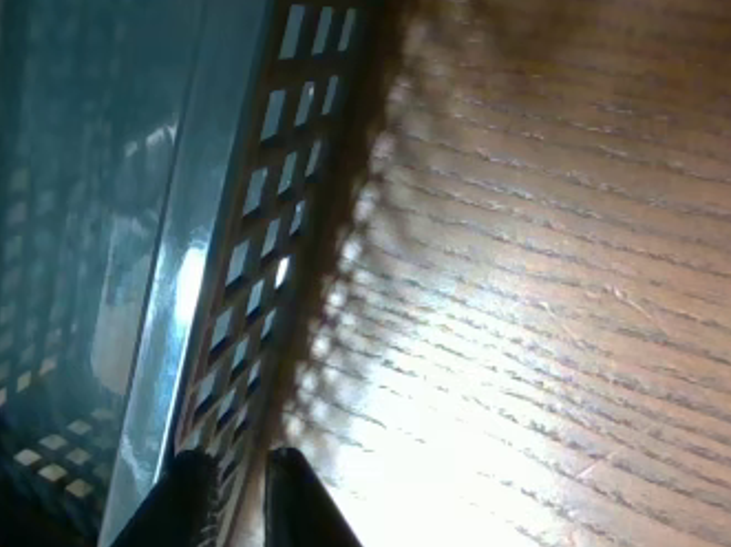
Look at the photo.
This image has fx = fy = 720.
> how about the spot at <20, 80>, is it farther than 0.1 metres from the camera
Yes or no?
yes
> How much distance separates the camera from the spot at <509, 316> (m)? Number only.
0.160
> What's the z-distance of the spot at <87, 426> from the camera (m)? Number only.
0.205
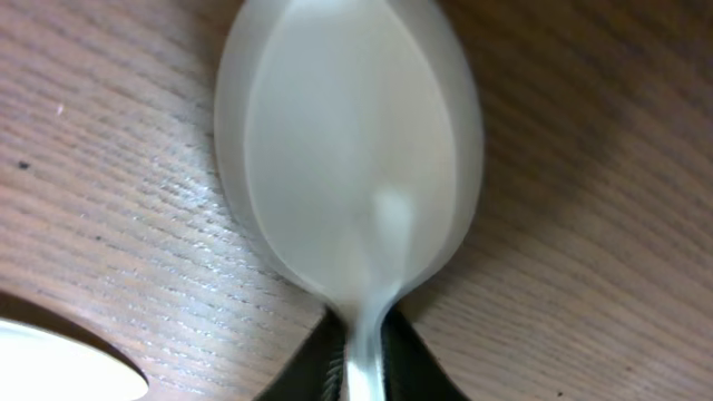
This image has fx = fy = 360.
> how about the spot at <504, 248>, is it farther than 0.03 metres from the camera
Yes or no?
yes
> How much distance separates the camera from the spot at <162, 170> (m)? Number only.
0.070
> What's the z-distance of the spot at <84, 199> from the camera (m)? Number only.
0.074
